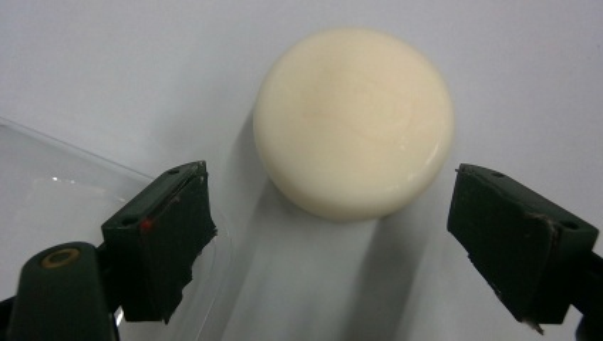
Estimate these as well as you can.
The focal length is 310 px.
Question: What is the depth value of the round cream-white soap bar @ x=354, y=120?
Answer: The distance from the camera to the round cream-white soap bar @ x=354, y=120 is 94 mm.

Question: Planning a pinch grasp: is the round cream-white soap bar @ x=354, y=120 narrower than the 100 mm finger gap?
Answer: yes

